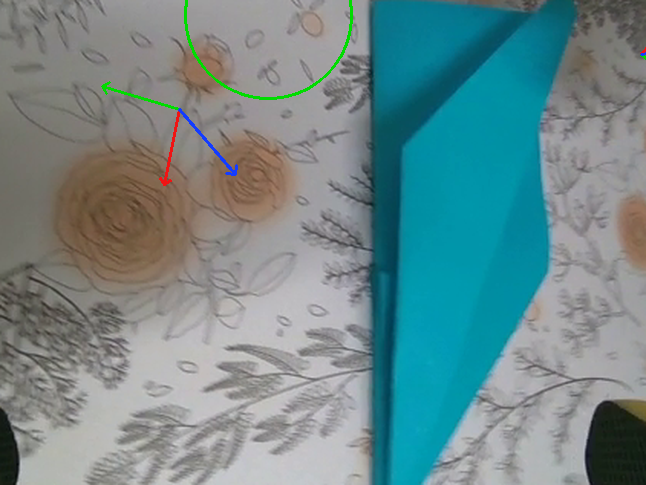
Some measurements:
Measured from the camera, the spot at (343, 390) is 20.2 cm away.
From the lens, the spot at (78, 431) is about 15.5 cm away.
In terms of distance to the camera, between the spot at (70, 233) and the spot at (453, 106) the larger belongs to the spot at (453, 106).
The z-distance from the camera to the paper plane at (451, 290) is 21.9 cm.
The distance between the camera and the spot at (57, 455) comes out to 15.1 cm.
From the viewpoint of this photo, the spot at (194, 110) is 18.3 cm away.
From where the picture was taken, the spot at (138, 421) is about 16.4 cm away.
